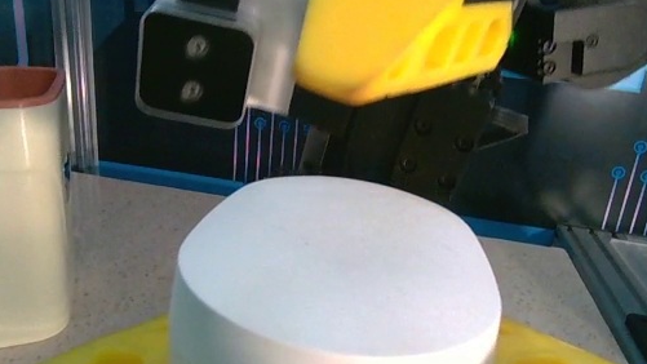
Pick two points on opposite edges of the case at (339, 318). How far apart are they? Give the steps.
True size ≈ 3.7 cm
Edges: (169, 318), (500, 318)
Apparent size = 500 - 169 = 331 px
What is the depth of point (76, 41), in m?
0.733
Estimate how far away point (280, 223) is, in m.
0.067
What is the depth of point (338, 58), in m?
0.099
